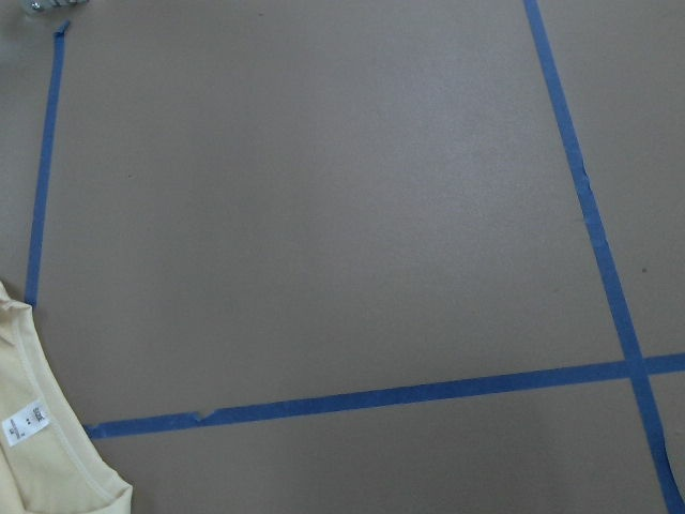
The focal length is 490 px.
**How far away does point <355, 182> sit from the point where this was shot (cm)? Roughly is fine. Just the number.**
36

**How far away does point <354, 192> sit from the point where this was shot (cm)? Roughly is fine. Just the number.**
35

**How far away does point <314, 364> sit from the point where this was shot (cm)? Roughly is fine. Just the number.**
32

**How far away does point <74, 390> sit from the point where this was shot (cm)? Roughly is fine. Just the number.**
34

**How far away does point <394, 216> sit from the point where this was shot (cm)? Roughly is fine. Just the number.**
34

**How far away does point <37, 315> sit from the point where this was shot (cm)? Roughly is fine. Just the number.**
36

